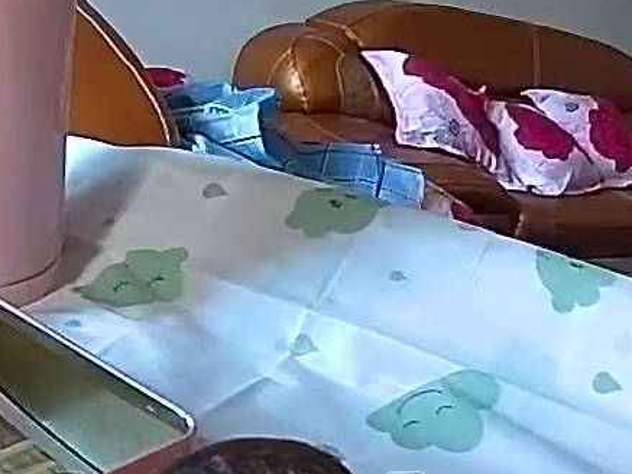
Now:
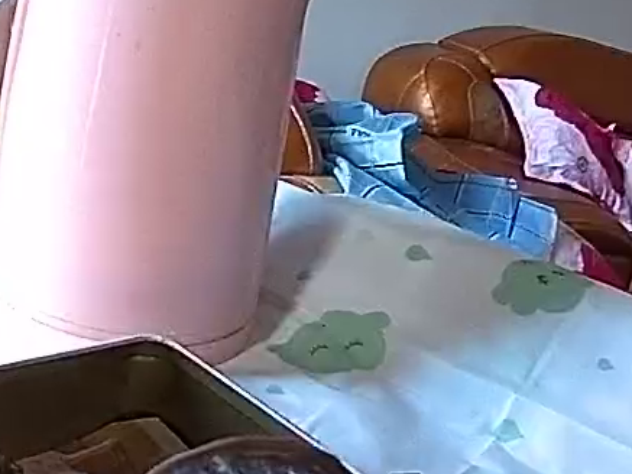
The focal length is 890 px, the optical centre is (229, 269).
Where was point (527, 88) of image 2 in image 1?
[394, 58]
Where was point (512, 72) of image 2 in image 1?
[379, 44]
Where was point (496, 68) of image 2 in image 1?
[363, 41]
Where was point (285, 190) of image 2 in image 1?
[91, 145]
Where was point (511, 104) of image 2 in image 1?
[380, 75]
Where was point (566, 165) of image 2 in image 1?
[437, 130]
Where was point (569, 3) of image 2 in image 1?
out of view
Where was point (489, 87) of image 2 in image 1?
[357, 60]
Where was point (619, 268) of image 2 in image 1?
[495, 223]
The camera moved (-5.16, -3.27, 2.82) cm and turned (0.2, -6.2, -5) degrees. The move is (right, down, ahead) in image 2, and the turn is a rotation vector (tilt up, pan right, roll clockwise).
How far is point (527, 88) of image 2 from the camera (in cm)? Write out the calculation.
Same point in image 1: (394, 58)
Lens distortion: too large to triangulate
Estimated depth ≈ 251.5 cm
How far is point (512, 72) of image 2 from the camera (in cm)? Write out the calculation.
Same point in image 1: (379, 44)
Lens distortion: too large to triangulate
Estimated depth ≈ 264.7 cm
